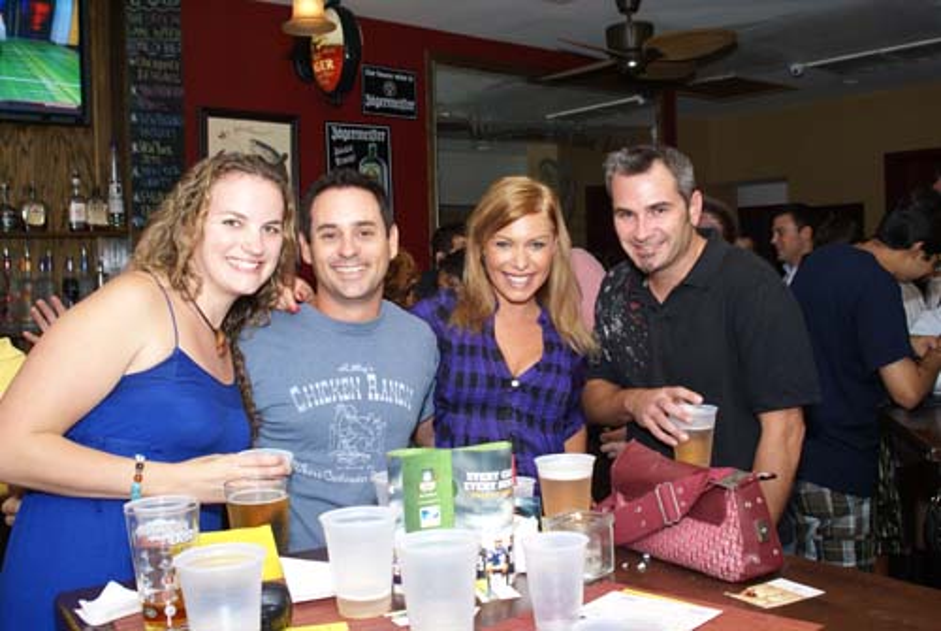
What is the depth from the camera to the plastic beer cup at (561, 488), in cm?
147.0
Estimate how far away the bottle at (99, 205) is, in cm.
485.0
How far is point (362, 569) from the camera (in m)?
1.084
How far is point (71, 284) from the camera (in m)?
4.307
